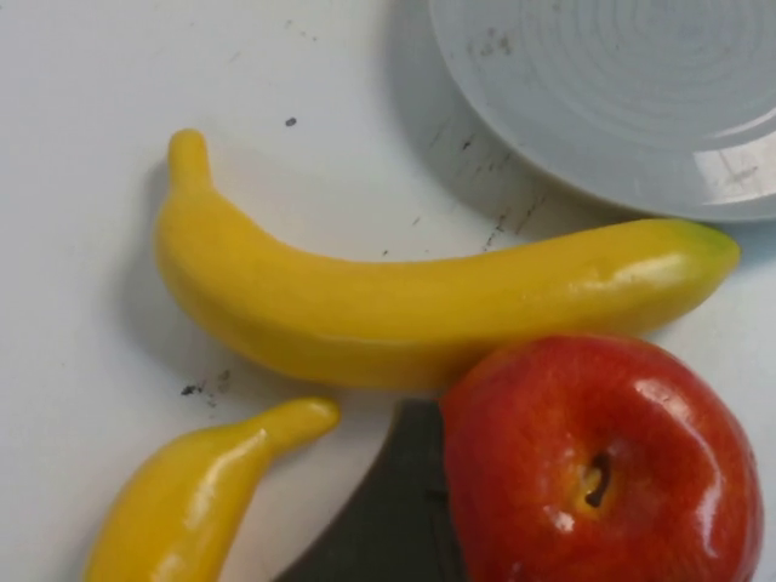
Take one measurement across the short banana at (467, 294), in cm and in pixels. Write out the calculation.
Real span ~ 14.9 cm
Opposite edges: (155, 237), (652, 329)
Span in the image = sqrt((652 - 155)**2 + (329 - 237)**2) = 505 px
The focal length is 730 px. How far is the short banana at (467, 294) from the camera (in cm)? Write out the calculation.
Depth = focal length * real span / span in the image = 730 * 14.9 / 505 = 21.5 cm
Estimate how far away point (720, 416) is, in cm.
16.0
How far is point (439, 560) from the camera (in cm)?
6.5
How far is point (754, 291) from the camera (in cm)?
23.9
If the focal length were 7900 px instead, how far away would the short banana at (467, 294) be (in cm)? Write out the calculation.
Depth = focal length * real span / span in the image = 7900 * 14.9 / 505 = 233.1 cm
